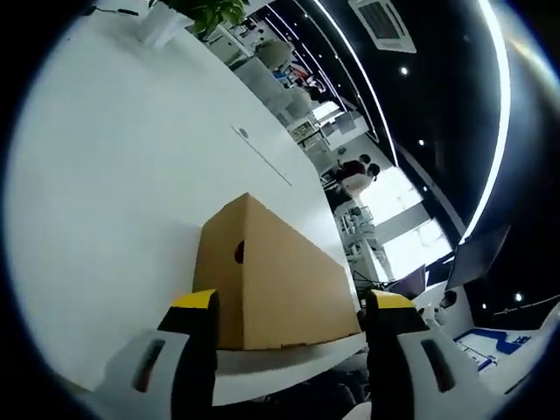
depth at the point at [434, 138] (m) = 2.827
the point at [283, 331] depth (m) = 0.140
foreground pick, the point at [255, 192] vs the point at [436, 198] = point at [255, 192]
closer one (the point at [204, 208], the point at [411, 348]) = point at [411, 348]
3D dist the point at [434, 138] to the point at [411, 348] (m) = 4.473
the point at [335, 74] distance from viewpoint (m) = 4.986
